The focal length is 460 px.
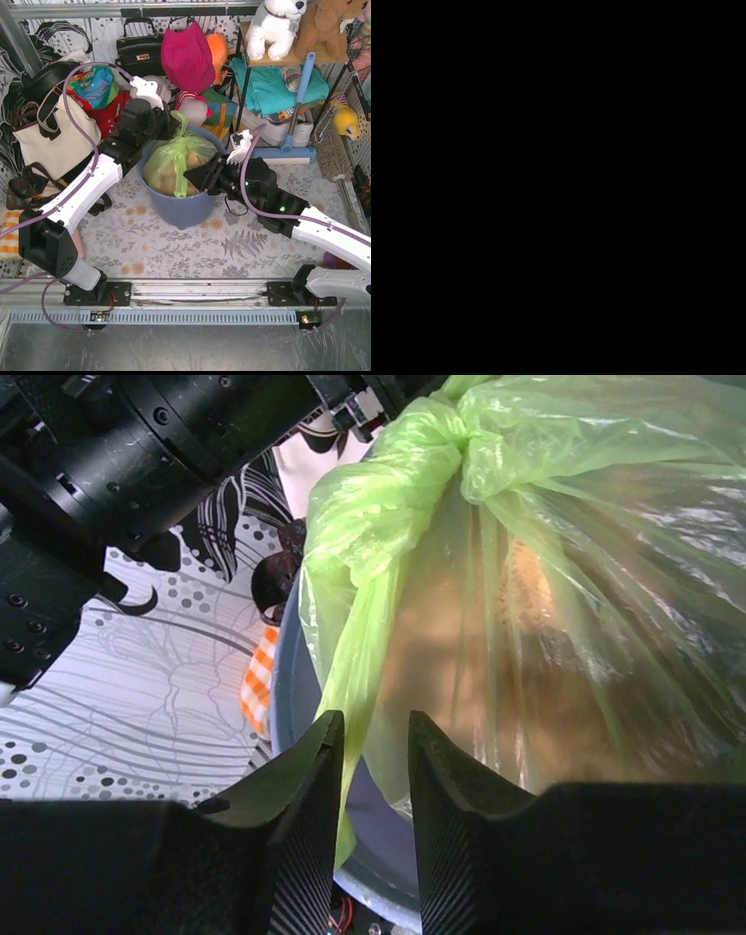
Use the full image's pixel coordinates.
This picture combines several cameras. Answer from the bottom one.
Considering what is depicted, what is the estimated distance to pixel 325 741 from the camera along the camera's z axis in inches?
4.41

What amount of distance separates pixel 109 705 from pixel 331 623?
2.061ft

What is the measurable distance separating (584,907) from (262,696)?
2.154 ft

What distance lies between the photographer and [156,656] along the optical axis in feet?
2.237

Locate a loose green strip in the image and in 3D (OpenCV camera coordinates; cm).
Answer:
(355, 668), at (-0.6, 0.2, 14.8)

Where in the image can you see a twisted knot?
[448,446]

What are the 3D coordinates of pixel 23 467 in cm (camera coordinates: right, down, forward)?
(-12.9, -7.1, 16.4)

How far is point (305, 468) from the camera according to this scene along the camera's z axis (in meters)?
0.654

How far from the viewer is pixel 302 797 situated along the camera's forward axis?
7.9cm

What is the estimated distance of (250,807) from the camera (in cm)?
7.1

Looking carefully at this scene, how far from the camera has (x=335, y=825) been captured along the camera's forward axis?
11.8cm

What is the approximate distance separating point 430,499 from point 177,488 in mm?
101

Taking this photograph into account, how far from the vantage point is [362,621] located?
0.148 meters

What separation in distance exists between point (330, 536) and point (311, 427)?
0.510 meters

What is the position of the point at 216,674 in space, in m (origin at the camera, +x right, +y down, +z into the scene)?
(-0.260, 0.023, 0.743)

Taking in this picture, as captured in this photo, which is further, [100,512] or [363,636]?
[100,512]

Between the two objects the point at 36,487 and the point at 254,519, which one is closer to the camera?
the point at 36,487

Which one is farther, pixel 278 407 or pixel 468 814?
pixel 278 407

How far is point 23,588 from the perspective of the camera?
0.559 feet
